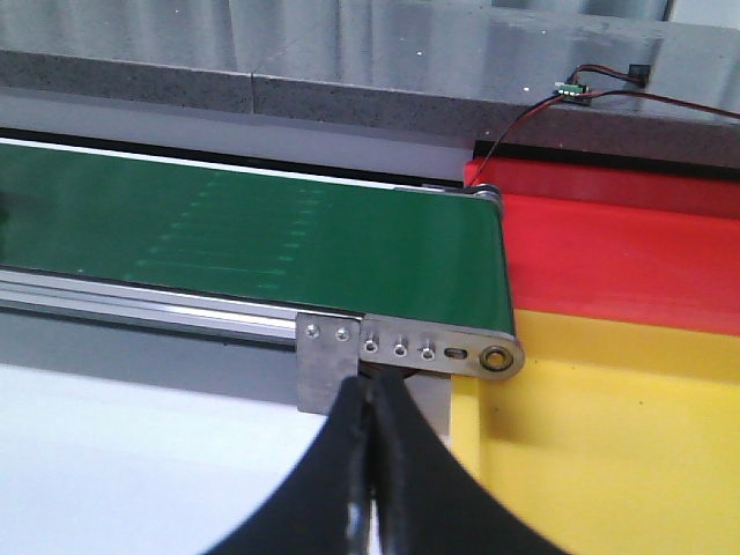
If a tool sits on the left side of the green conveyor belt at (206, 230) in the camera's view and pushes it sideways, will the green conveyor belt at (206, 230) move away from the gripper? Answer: no
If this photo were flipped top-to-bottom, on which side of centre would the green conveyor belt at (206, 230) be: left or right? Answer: left
